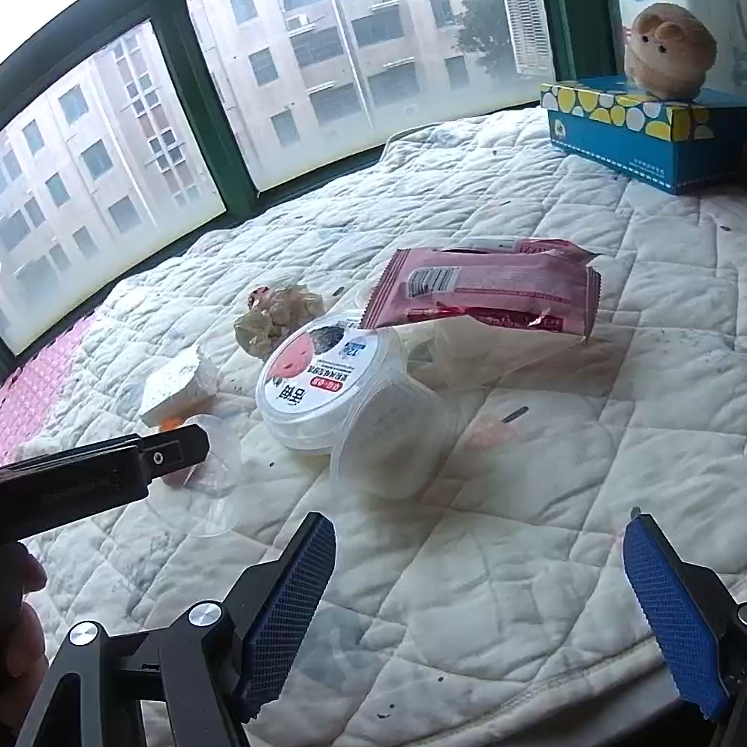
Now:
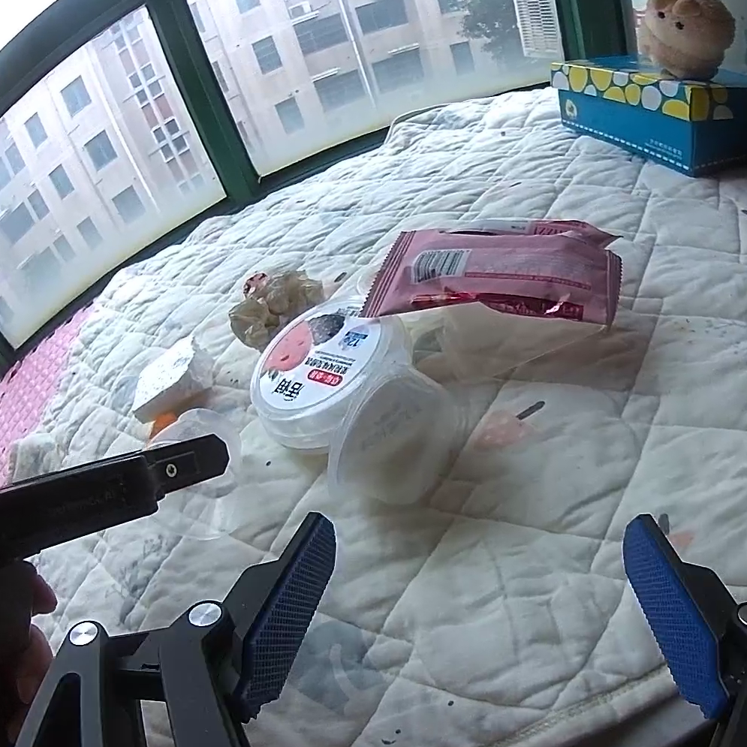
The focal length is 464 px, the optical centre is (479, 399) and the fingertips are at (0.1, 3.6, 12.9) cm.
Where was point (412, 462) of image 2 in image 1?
[405, 462]
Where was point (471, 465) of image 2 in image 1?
[460, 465]
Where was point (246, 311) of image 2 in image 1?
[251, 323]
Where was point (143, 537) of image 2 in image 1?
[150, 534]
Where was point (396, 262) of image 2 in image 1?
[392, 278]
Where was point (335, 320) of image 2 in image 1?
[336, 331]
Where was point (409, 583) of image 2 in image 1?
[403, 571]
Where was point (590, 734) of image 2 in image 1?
[569, 706]
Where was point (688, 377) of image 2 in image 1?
[661, 384]
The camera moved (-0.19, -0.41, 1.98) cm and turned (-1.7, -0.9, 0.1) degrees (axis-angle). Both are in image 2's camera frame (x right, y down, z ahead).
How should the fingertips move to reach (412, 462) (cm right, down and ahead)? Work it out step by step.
Same point in image 1: (405, 462)
Lens distortion: small
Without the rotation = (405, 462) rotated by (1.7, 0.9, -0.1) degrees = (413, 448)
Shift in y = 448 - 462 = -14 px
Pixels from centre = 448 - 399 = 49 px
Depth = (focal length * move down - pixels from centre * move ahead) / shift = (464 * (-0.41) - 49 * 1.98) / (-14) = (-190.24 - 97.02) / (-14) = -287.26 / (-14) = 20.5 cm
Right of the camera = (x - centre x) * depth / focal length = (412 - 479) * 20.5 / 464 = -3.0 cm
Down from the camera = (y - centre y) * depth / focal length = (462 - 399) * 20.5 / 464 = 2.8 cm
From the fingertips = (right, down, depth) - fingertips = (-3.0, 2.8, 20.5) - (0.1, 3.6, 12.9) = (-3.1, -0.8, 7.6) cm
Would closing now pinch that exact spot? no
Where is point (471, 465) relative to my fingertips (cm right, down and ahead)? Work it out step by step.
Same point in image 1: (460, 465)
Lens distortion: small
Without the rotation = (460, 465) rotated by (1.7, 0.9, -0.1) degrees = (467, 451)
Shift in y = 451 - 465 = -14 px
Pixels from centre = 451 - 399 = 52 px
Depth = (focal length * move down - pixels from centre * move ahead) / shift = (464 * (-0.41) - 52 * 1.98) / (-14) = (-190.24 - 102.96) / (-14) = -293.2 / (-14) = 20.9 cm
Right of the camera = (x - centre x) * depth / focal length = (471 - 479) * 20.9 / 464 = -0.4 cm
Down from the camera = (y - centre y) * depth / focal length = (465 - 399) * 20.9 / 464 = 3.0 cm
From the fingertips = (right, down, depth) - fingertips = (-0.4, 3.0, 20.9) - (0.1, 3.6, 12.9) = (-0.5, -0.6, 8.0) cm
Would closing now pinch that exact spot? no
